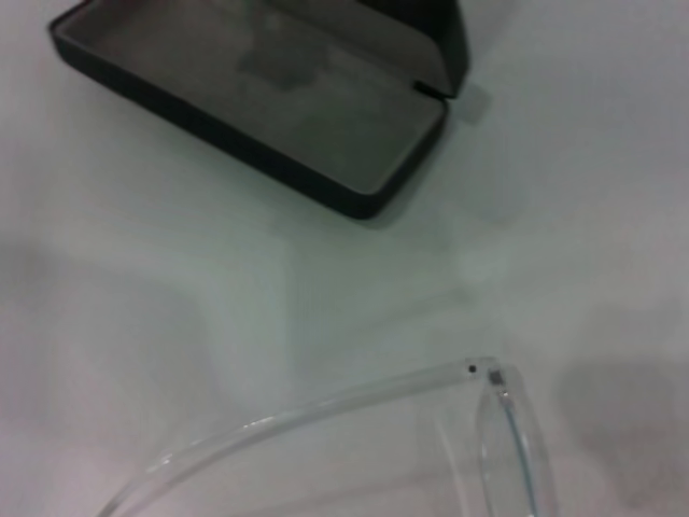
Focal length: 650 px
- Let me know the depth of point (211,268). (in cm)
- Depth: 26.5 centimeters.
- What is the depth value of point (258,462) (cm)?
- Point (258,462) sits about 23.6 centimeters away.
- I want the one farther from the camera, point (15,437) or point (16,70).
- I'd go with point (16,70).
